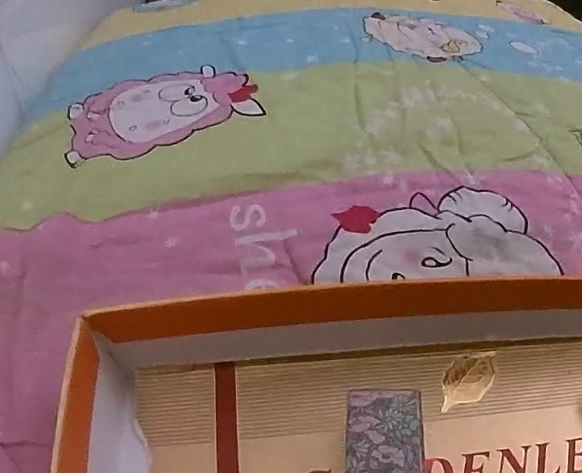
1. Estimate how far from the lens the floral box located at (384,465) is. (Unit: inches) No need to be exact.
Around 4 in
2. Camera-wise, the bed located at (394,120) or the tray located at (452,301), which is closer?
The tray
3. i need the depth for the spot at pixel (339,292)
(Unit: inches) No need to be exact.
Around 5 in
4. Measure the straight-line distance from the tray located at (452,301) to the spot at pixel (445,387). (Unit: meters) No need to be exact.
Around 0.03 m
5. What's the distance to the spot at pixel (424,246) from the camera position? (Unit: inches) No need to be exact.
Around 7 in
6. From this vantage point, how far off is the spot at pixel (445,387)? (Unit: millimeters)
Around 142 mm
